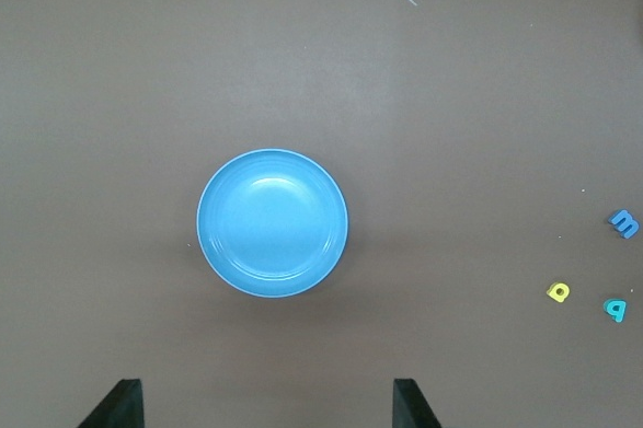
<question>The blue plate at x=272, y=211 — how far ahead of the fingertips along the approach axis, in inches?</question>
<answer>16 in</answer>
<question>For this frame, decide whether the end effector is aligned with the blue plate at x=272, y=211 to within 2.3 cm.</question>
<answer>no</answer>
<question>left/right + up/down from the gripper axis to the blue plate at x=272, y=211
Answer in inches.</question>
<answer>1 in left / 2 in up</answer>
